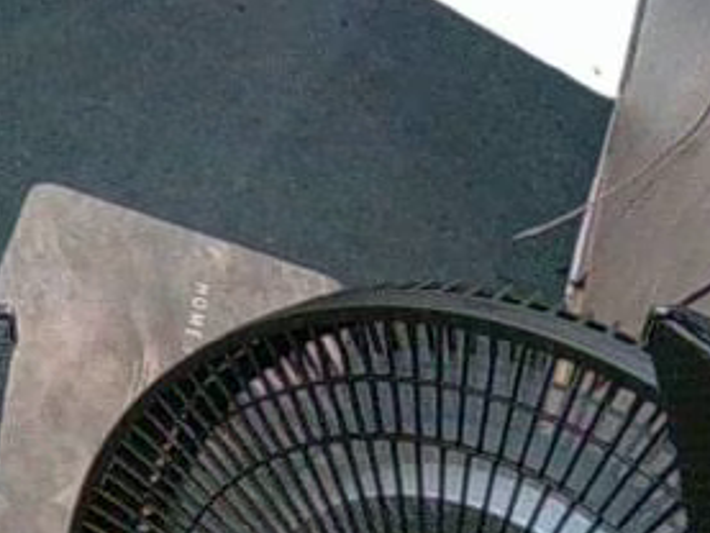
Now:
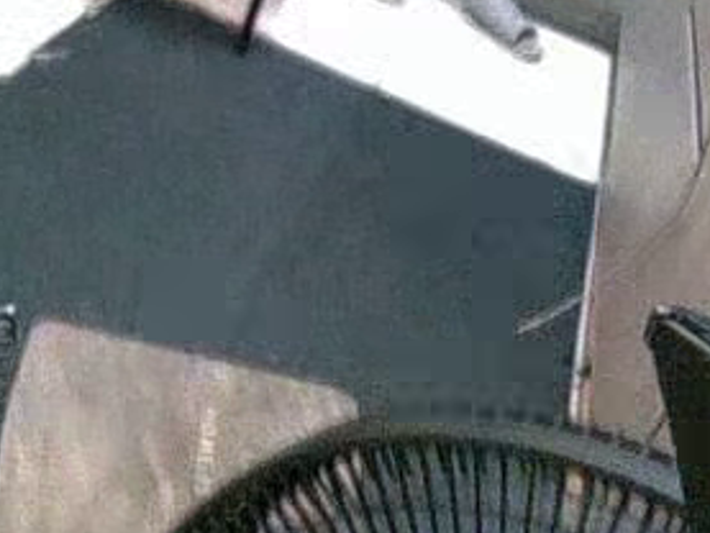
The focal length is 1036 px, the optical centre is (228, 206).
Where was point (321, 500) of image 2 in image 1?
[305, 368]
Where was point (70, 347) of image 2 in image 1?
[66, 211]
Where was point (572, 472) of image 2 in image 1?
[562, 360]
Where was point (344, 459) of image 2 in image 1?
[332, 331]
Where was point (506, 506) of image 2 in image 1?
[491, 387]
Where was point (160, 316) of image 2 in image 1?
[160, 188]
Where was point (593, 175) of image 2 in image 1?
[612, 89]
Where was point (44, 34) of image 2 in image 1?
out of view
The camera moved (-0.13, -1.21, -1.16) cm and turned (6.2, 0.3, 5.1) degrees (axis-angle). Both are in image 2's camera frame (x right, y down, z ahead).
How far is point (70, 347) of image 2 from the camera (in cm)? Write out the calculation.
Match in image 1: (66, 211)
Lens distortion: small
Without the rotation = (66, 211) rotated by (-6.2, -0.3, -5.1) degrees = (65, 338)
Disparity in y = 338 - 347 = -9 px, too small to triangulate
Depth by eye ≈ 105.6 cm
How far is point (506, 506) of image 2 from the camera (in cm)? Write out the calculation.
Match in image 1: (491, 387)
Lens distortion: small
Without the rotation = (491, 387) rotated by (-6.2, -0.3, -5.1) degrees = (512, 480)
Disparity in y = 480 - 506 = -26 px
Pixels from centre = 480 - 206 = 274 px
Depth = (focal length × move down - pixels from centre × move ahead) / disparity = (1036 × (-1.21) - 274 × (-1.16)) / (-26) = (-1253.56 - (-317.84)) / (-26) = -935.72 / (-26) = 36.0 cm
